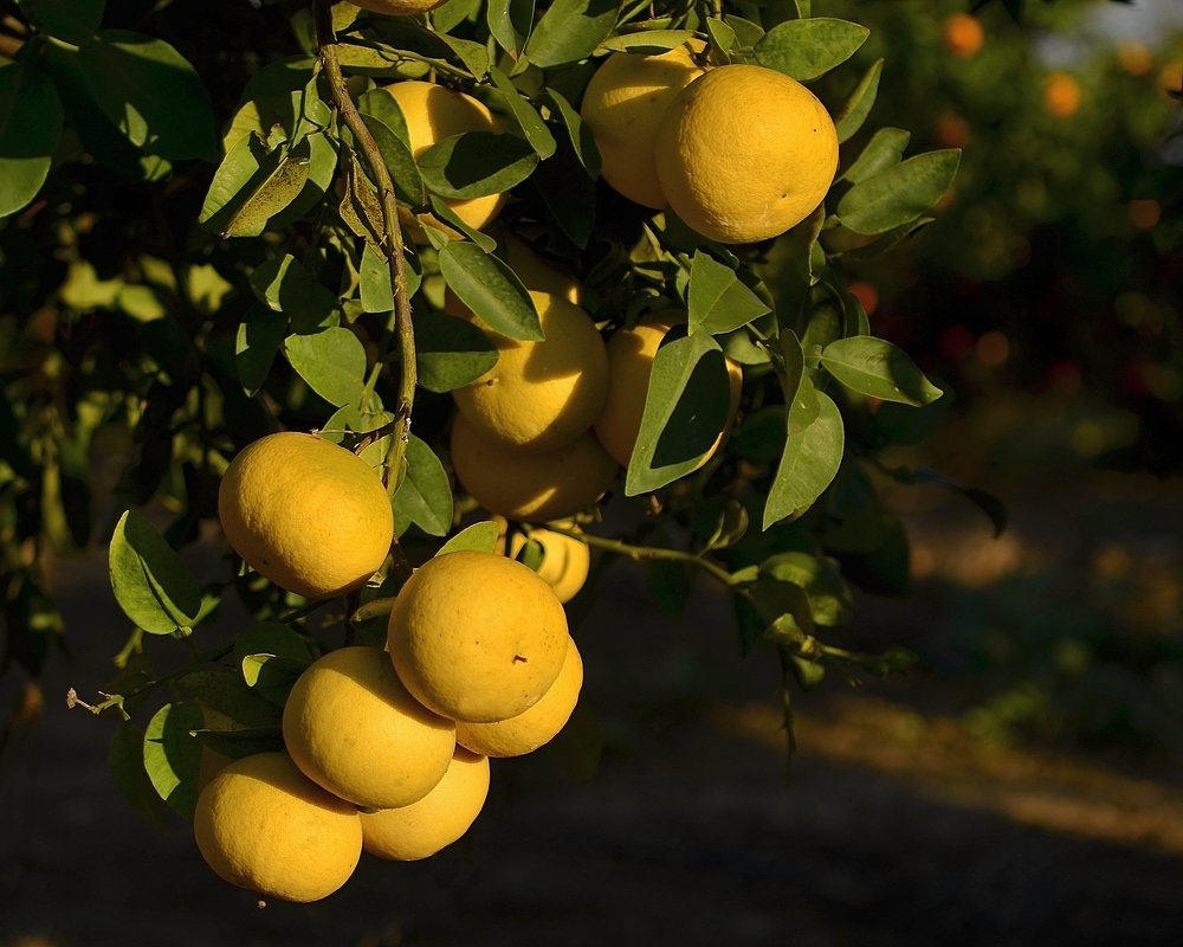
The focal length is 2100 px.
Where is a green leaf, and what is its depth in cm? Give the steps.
Pixel: (679, 412)
Opposite edges: (647, 491), (708, 334)
Size in the image = √((708 − 647)² + (491 − 334)²) = 168 px
True size ≈ 10.1 cm
Depth = focal length × true size / size in the image = 2100 × 10.1 / 168 = 126.2 cm
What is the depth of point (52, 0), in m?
1.360
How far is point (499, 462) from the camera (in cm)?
140.5
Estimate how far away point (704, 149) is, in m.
1.230
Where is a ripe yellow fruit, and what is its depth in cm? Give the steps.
Pixel: (744, 154)
Opposite edges: (661, 182), (832, 123)
Size in the image = √((832 − 661)² + (182 − 123)²) = 181 px
True size ≈ 10.7 cm
Depth = focal length × true size / size in the image = 2100 × 10.7 / 181 = 124.1 cm
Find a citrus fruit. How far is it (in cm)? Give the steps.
Pixel: (477, 636)
Opposite edges: (392, 610), (562, 659)
Size in the image = √((562 − 392)² + (659 − 610)²) = 177 px
True size ≈ 9.9 cm
Depth = focal length × true size / size in the image = 2100 × 9.9 / 177 = 117.5 cm
